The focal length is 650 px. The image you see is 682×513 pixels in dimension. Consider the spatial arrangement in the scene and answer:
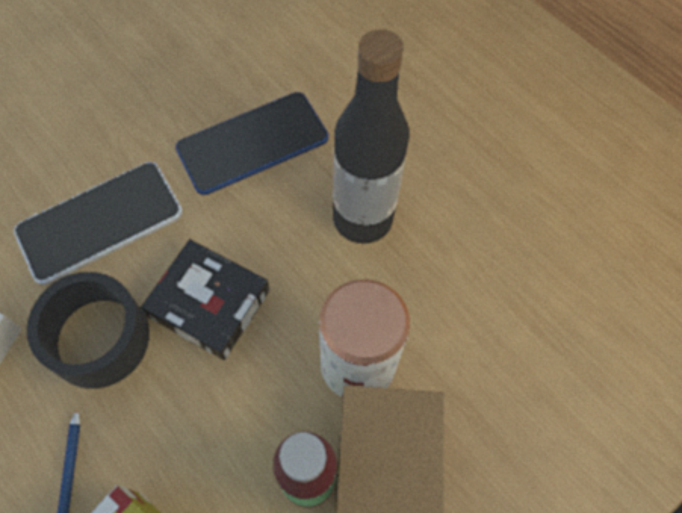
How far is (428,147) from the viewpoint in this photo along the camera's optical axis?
68.2 cm

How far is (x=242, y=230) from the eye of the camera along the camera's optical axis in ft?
2.09

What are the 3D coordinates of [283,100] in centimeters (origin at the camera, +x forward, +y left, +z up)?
(69.5, 6.2, 16.6)

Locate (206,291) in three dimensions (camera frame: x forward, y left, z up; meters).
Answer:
(0.579, 0.122, -0.032)

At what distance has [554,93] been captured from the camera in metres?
0.71

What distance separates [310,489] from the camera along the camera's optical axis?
1.436ft

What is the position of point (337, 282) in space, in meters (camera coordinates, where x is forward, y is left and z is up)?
(0.614, 0.003, -0.025)

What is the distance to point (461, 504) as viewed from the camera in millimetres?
530

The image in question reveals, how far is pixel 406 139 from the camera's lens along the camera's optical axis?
1.679 ft

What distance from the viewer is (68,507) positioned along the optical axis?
0.51 meters

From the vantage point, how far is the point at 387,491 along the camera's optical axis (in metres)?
0.46

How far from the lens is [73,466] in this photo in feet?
1.73
